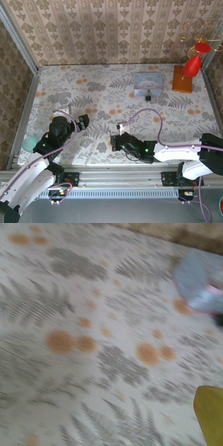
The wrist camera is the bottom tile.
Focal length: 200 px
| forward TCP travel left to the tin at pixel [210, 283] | 31.5 centimetres |
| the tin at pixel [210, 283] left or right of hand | right |
